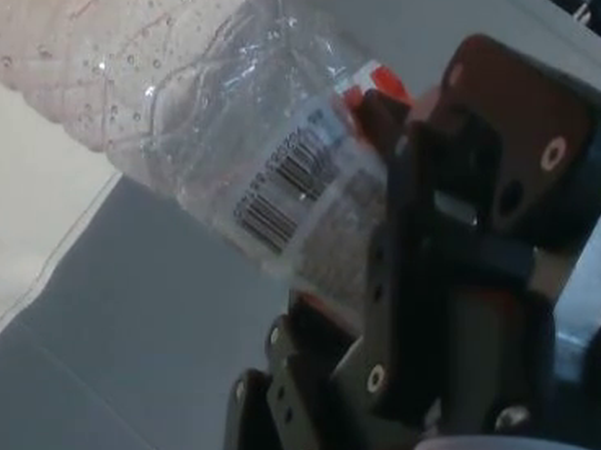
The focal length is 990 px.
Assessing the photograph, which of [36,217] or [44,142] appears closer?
[44,142]

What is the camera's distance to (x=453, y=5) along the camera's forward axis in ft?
4.294

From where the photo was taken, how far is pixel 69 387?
4.684 ft

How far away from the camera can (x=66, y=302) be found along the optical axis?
56.47 inches

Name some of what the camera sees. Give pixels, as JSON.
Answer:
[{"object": "bottle", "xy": [165, 61]}]

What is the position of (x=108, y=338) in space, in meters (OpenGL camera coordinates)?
(-0.278, -0.164, -1.417)

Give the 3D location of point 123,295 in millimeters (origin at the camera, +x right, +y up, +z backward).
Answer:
(-255, -102, -1416)

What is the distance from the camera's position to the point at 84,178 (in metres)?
0.735

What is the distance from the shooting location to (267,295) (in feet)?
4.487

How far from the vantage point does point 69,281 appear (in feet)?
4.706

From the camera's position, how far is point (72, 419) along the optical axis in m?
1.424

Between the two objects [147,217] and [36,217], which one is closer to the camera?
[36,217]

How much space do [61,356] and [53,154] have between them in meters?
0.815

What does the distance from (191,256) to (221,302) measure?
0.078 metres

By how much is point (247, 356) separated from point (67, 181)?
0.695 metres

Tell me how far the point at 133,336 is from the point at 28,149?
2.617ft

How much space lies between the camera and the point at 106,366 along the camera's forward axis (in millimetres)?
1416
